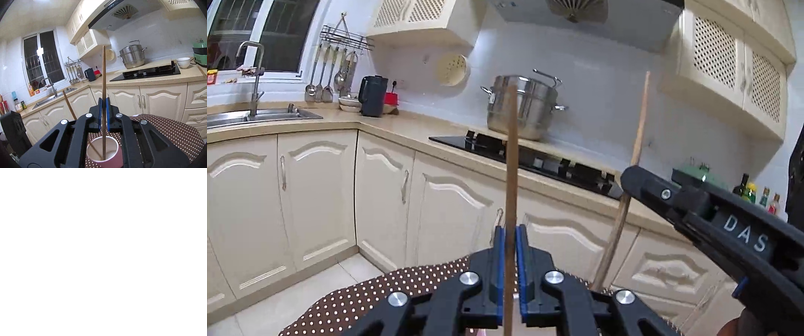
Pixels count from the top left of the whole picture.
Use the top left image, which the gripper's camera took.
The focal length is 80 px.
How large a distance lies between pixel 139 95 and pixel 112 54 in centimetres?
95.3

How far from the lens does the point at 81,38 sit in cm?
138.0

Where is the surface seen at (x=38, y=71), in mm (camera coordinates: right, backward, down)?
(-1347, -1236, -163)

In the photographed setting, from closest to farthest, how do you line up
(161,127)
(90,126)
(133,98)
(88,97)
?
(90,126) → (161,127) → (133,98) → (88,97)

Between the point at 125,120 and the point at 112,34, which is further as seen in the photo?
the point at 112,34

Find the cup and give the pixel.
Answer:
(110, 155)

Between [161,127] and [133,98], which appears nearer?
[161,127]

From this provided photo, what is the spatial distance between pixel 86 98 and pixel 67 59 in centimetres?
96.9

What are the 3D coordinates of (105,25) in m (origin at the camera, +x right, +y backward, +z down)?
(0.011, -0.917, -0.759)

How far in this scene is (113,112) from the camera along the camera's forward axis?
0.088 metres

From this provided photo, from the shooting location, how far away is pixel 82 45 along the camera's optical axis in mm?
1433

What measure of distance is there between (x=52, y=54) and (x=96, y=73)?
108.8cm

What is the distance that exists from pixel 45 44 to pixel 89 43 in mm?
1069

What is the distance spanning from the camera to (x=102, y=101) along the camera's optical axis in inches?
4.66

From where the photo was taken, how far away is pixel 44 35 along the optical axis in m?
1.249

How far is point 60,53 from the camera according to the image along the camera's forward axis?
1.469 m

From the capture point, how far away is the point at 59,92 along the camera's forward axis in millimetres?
1361

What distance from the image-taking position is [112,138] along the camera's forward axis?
157mm
